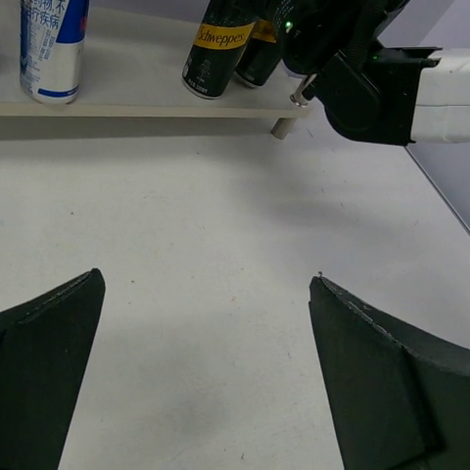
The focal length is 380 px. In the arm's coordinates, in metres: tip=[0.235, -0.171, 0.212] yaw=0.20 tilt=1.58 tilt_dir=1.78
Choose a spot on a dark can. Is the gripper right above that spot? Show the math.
Dark can: at (223, 34)
Going straight down, the gripper lands at: (109, 416)
Error right in the picture ≈ 0.019 m
Error up in the picture ≈ 0.331 m
Picture right, in the arm's axes = (cos(yaw), sin(yaw)) = (cos(0.20), sin(0.20)) = (0.980, 0.199)
Picture up, in the arm's axes = (-sin(yaw), cos(yaw)) = (-0.199, 0.980)
Move = error right × picture right + error up × picture up = 0.019 × (0.980, 0.199) + 0.331 × (-0.199, 0.980) = (-0.047, 0.328) m
New position = tip + move = (0.235, -0.171) + (-0.047, 0.328) = (0.188, 0.157) m
Length of the move = √((-0.047)² + 0.328²) = 0.331 m
Lined up (within 0.02 m)? 0.331 ≥ 0.02, so no
